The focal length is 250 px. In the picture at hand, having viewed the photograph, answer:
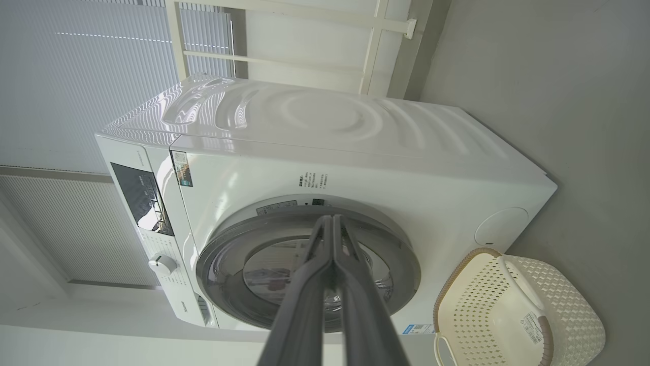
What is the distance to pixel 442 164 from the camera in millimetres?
434

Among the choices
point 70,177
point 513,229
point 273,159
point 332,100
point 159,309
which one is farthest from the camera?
point 159,309

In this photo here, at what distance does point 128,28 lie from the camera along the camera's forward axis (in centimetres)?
110.6

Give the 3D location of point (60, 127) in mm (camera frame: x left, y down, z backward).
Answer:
(1557, -455, -1391)

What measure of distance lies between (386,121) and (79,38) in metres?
1.557

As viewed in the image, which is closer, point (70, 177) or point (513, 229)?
point (513, 229)

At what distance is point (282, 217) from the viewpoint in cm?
39.8

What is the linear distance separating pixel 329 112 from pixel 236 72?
0.887 metres

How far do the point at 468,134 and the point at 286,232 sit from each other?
0.475m

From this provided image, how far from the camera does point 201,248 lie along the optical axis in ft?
1.673

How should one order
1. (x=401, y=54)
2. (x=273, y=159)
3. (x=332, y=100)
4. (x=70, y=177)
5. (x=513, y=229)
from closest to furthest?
(x=273, y=159) < (x=513, y=229) < (x=332, y=100) < (x=401, y=54) < (x=70, y=177)

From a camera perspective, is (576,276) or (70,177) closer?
(576,276)

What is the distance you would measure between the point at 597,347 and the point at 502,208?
24.7cm

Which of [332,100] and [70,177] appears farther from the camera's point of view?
[70,177]

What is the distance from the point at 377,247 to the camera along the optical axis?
45.6 centimetres

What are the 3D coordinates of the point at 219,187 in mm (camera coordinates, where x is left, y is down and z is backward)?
(173, -27, -411)

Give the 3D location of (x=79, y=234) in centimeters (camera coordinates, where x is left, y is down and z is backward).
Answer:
(190.4, 23.4, -187.1)

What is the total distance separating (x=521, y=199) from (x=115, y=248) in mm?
2578

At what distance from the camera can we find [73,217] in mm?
1764

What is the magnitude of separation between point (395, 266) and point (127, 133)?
0.523 metres

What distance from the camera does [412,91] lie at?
1.071 m

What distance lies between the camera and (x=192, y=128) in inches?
16.72

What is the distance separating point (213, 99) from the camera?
1.758 ft
